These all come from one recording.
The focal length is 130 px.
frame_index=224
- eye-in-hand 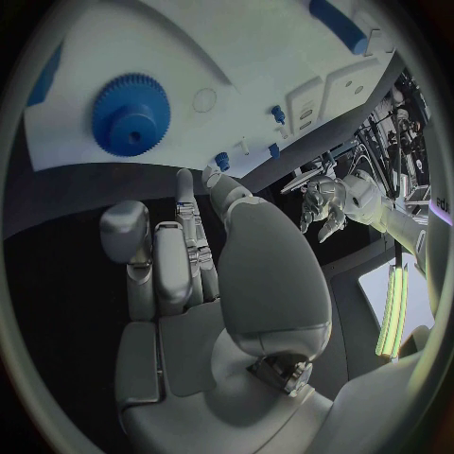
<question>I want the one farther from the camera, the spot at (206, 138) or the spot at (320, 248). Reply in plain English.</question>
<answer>It would be the spot at (320, 248).</answer>
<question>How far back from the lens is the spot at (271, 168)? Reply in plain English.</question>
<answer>Around 40.9 cm.</answer>
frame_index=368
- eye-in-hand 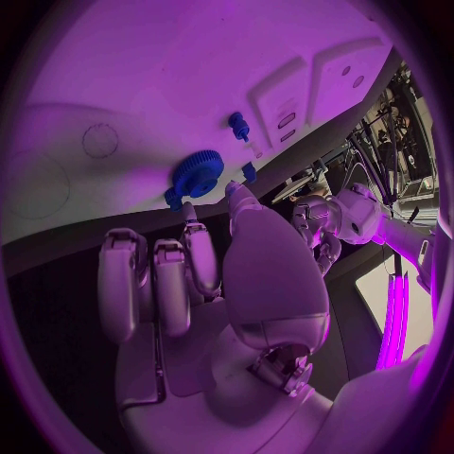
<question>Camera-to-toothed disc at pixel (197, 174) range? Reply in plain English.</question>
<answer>Depth: 12.3 cm.</answer>
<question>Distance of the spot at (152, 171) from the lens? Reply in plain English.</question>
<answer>The spot at (152, 171) sits about 10.2 cm away.</answer>
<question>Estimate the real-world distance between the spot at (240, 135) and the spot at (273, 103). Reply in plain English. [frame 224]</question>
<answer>I'd say 6.1 cm.</answer>
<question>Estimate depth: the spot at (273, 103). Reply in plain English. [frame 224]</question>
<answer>12.4 cm or so.</answer>
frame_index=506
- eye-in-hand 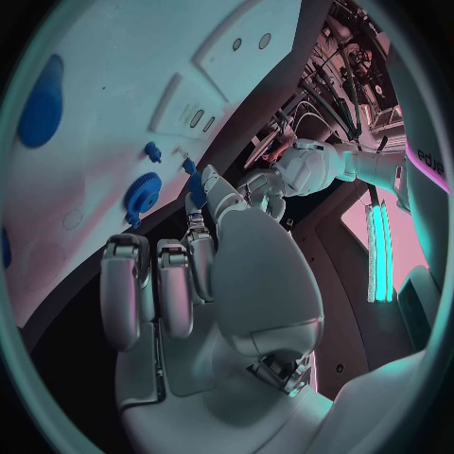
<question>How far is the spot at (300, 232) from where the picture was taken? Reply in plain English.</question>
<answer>Around 240.9 cm.</answer>
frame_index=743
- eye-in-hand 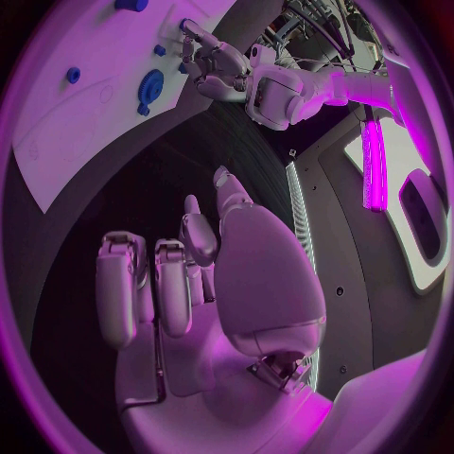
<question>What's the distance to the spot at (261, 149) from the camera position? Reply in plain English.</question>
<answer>Depth: 181.3 cm.</answer>
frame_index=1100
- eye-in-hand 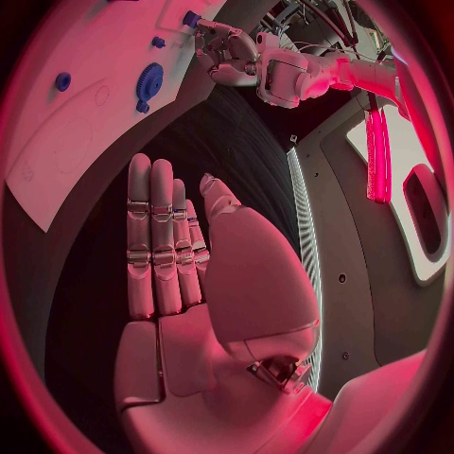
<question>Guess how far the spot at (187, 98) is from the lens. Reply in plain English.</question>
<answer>The camera is 38.2 cm from the spot at (187, 98).</answer>
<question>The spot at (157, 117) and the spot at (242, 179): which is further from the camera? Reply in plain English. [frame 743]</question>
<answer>The spot at (242, 179) is deeper.</answer>
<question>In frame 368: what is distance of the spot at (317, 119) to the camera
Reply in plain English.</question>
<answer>Close to 13.5 cm.</answer>
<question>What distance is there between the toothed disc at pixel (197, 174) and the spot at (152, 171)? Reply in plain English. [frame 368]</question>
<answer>Approximately 4.4 cm.</answer>
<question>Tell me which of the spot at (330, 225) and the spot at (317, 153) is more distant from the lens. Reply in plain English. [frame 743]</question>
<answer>The spot at (317, 153).</answer>
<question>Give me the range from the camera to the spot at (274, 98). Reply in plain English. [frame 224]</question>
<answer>11.7 cm or so.</answer>
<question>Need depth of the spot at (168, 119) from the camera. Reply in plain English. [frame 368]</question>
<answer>Close to 6.9 cm.</answer>
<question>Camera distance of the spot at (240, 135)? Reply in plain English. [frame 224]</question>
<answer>That's 16.9 cm.</answer>
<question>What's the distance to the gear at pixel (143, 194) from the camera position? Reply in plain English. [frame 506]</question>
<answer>The camera is 14.8 cm from the gear at pixel (143, 194).</answer>
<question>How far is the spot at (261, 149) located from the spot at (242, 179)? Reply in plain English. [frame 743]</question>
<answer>They're about 105.6 cm apart.</answer>
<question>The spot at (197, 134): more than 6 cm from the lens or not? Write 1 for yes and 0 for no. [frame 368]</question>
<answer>1</answer>
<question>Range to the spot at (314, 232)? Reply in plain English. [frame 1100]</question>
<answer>140.6 cm from the camera.</answer>
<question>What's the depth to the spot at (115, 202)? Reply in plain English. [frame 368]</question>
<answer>Looks like 10.3 cm.</answer>
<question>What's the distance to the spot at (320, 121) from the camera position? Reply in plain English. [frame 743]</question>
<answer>The camera is 182.0 cm from the spot at (320, 121).</answer>
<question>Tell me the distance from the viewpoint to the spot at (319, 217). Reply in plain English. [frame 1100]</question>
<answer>Roughly 141.3 cm.</answer>
